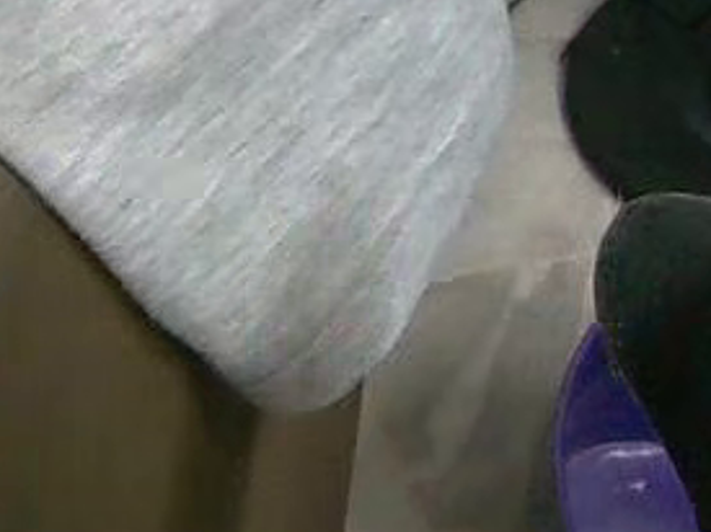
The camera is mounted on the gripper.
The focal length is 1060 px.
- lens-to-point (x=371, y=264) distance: 18.6 centimetres
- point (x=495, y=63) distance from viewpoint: 21.5 centimetres
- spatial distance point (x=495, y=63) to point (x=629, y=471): 70.1 centimetres
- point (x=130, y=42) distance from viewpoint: 15.2 centimetres
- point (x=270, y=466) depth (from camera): 22.5 centimetres
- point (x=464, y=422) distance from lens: 87.9 centimetres
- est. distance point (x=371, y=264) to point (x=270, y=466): 6.1 centimetres
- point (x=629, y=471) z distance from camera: 86.4 centimetres
